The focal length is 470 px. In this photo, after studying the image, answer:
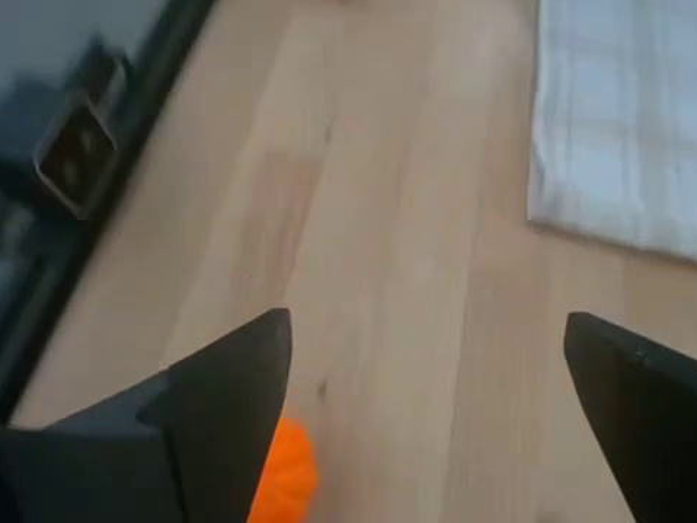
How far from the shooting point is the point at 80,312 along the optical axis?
238 mm

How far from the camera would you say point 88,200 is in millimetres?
238

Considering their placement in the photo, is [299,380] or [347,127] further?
[347,127]

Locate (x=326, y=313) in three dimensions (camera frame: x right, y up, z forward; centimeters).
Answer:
(-1.1, -2.7, 24.7)

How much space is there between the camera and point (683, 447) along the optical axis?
6.9 centimetres

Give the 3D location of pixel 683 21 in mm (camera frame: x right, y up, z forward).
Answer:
(271, 195, 354)

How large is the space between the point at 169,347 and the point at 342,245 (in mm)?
101

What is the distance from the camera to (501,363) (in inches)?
9.61

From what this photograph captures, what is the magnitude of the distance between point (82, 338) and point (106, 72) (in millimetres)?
134

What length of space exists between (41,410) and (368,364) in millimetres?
148

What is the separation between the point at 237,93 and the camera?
29.5 centimetres

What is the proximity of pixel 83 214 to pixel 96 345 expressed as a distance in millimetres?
64

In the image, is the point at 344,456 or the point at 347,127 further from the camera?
the point at 347,127

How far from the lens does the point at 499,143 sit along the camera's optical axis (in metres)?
0.299

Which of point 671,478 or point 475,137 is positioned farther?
point 475,137

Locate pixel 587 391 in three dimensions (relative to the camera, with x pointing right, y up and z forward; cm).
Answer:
(5.4, -2.9, 10.1)

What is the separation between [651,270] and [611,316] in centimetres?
4.5

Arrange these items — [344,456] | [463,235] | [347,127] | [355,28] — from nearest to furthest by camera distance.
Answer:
1. [344,456]
2. [463,235]
3. [347,127]
4. [355,28]

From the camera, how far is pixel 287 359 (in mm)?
104

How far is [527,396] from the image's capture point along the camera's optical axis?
9.38 inches

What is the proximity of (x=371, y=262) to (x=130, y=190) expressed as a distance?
0.449ft

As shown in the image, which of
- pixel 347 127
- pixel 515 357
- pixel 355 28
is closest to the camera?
pixel 515 357

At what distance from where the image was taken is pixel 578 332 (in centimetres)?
10.3
